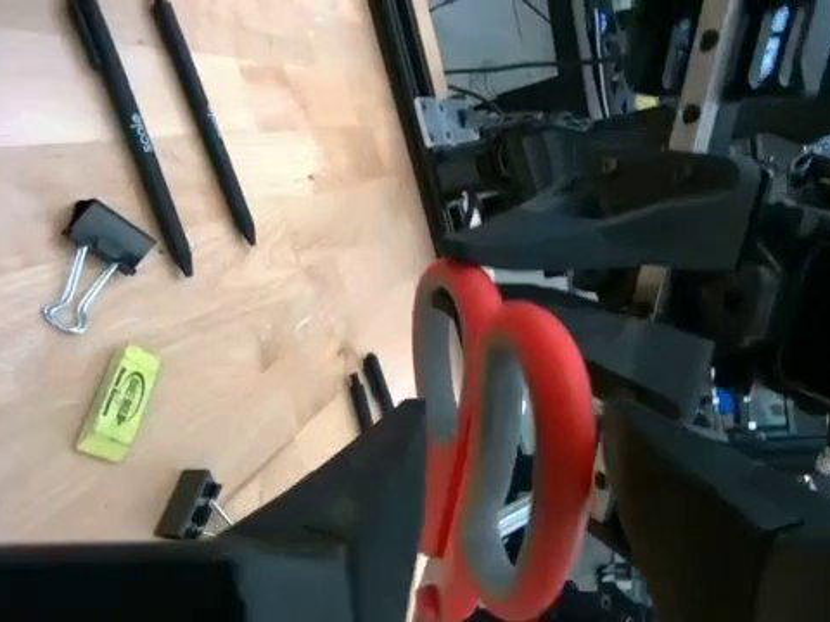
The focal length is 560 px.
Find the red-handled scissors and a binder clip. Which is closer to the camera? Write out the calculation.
Red-handled scissors: at (524, 363), depth ≈ 10.4 cm
Binder clip: at (104, 235), depth ≈ 24.1 cm
Comparison: 10.4 < 24.1
Closer: red-handled scissors
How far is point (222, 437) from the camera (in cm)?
29.5
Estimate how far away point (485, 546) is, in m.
0.116
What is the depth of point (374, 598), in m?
0.068
